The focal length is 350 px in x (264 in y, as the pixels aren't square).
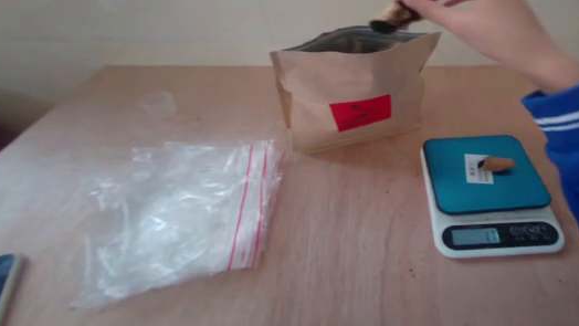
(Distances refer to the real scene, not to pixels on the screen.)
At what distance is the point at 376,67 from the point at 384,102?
0.231ft

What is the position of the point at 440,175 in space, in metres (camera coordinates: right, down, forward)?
(0.169, 0.027, 0.404)

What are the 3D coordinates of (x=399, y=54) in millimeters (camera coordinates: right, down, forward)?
(97, -132, 308)

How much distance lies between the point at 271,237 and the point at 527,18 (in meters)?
0.37

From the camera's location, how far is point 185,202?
0.43 m

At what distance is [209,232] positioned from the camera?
15.86 inches

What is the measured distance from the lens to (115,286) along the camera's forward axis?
39.6 cm

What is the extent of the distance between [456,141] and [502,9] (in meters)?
0.28

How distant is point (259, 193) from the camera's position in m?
0.43

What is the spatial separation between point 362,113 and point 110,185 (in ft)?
0.88

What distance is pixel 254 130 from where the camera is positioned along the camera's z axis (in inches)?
21.47

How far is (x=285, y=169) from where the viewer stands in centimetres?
47.7

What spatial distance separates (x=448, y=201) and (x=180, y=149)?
0.30 m

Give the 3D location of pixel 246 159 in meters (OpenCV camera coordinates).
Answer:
(-0.044, -0.008, 0.447)

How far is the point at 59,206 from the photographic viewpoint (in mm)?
507

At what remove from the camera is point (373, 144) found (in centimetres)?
48.2

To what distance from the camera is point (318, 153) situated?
0.49 meters

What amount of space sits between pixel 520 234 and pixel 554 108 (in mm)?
239
